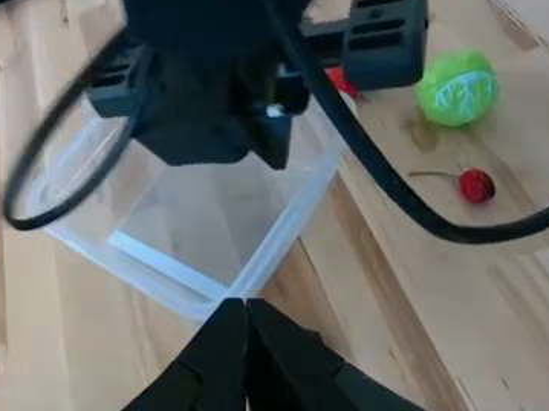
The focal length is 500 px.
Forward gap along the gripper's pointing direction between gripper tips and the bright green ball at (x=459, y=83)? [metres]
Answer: 0.236 meters
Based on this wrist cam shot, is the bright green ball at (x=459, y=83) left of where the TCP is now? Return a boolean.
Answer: false
